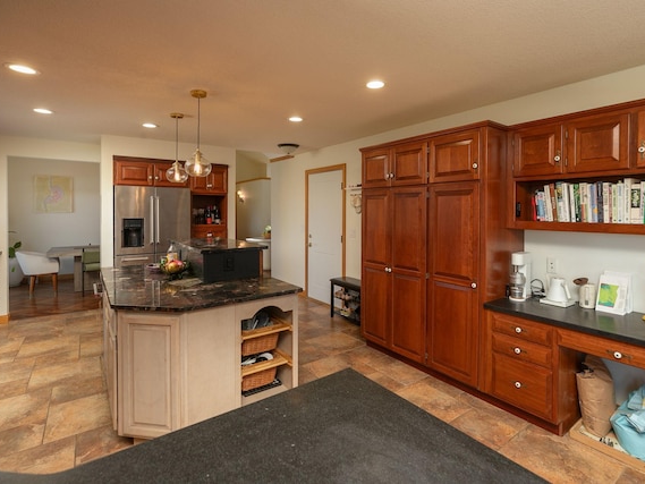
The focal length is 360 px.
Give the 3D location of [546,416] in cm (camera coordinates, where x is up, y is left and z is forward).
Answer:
(-117, -151, 240)

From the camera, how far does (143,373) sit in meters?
2.23

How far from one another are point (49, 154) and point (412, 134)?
4.93 m

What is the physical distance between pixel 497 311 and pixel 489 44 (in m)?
1.81

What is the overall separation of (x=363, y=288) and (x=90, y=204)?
22.1 feet

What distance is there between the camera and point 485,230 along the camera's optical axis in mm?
2736

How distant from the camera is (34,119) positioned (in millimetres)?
3983

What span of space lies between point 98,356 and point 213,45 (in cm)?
321

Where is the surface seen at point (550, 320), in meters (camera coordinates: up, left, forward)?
(-0.52, -1.52, 2.38)

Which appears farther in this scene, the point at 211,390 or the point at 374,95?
the point at 374,95

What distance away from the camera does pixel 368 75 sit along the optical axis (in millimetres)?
2646

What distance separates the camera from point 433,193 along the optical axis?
3096 mm

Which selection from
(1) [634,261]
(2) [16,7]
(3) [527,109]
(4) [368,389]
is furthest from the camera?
(3) [527,109]

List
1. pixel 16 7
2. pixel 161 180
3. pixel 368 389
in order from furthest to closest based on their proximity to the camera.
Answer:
pixel 161 180
pixel 16 7
pixel 368 389

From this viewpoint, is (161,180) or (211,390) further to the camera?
(161,180)

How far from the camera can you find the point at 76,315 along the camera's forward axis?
16.6ft

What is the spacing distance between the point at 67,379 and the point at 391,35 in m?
3.74

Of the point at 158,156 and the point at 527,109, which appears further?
the point at 158,156

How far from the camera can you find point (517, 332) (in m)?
2.58

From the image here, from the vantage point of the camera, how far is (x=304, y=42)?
2.15 m

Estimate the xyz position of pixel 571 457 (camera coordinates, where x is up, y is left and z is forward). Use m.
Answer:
(-1.32, -1.53, 2.19)

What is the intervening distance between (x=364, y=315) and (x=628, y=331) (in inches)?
89.3

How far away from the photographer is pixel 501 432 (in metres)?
2.44
